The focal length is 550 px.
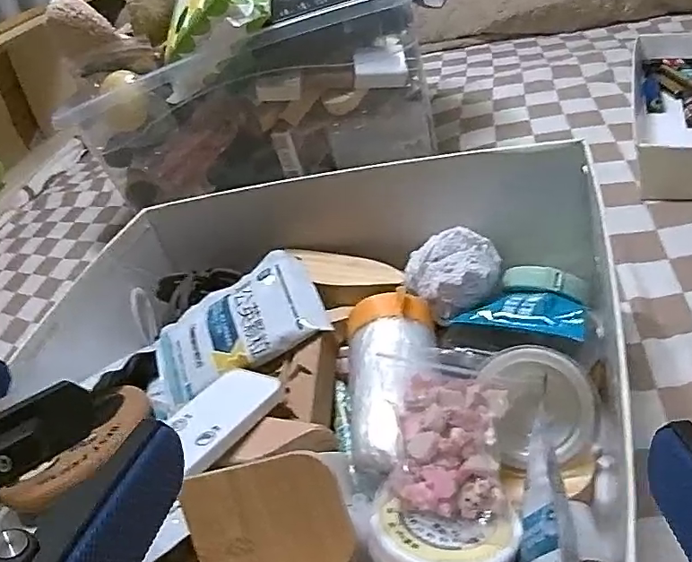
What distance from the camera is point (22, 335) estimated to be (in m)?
0.526

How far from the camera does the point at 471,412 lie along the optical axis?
0.625 ft

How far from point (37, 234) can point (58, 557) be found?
78.6cm

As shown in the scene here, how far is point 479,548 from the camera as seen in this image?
6.14 inches

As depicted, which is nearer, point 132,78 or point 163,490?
point 163,490

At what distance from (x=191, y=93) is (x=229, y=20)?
3.52 inches

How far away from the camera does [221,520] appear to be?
0.553ft

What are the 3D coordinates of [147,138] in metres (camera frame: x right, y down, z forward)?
(-0.191, -0.132, 0.491)

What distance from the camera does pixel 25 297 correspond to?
59.1 cm

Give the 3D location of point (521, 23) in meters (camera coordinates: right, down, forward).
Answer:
(0.273, -0.416, 0.790)

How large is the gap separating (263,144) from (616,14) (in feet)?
2.053

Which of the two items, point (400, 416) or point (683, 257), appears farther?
point (683, 257)

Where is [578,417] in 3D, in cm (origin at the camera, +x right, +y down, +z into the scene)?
(8.8, 5.3, 19.4)

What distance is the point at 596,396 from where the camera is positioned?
0.647 ft

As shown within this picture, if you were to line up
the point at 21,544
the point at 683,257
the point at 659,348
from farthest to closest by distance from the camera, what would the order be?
the point at 683,257
the point at 659,348
the point at 21,544

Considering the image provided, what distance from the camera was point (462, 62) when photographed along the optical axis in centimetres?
78.5

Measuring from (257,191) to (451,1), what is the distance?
67.3 centimetres

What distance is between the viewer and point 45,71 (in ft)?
3.454

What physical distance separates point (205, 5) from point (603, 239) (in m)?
0.352

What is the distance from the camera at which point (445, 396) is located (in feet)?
0.654

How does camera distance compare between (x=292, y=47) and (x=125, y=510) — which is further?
(x=292, y=47)

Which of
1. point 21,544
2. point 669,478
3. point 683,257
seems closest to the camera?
point 21,544

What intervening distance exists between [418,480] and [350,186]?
0.197 m
